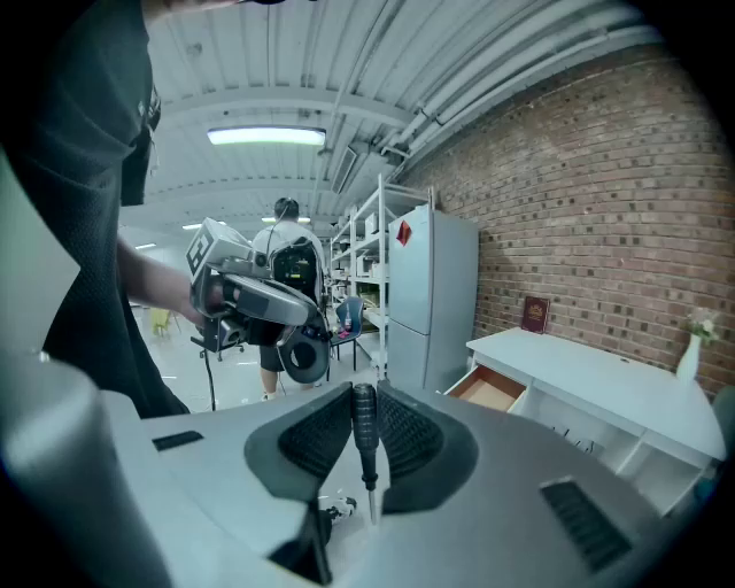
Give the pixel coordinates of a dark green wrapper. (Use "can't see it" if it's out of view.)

can't see it

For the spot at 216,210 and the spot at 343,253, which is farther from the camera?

spot at 216,210

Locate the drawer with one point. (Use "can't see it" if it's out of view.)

490,389

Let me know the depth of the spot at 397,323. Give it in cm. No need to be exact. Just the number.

140

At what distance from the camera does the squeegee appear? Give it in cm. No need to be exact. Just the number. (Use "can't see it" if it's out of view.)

can't see it

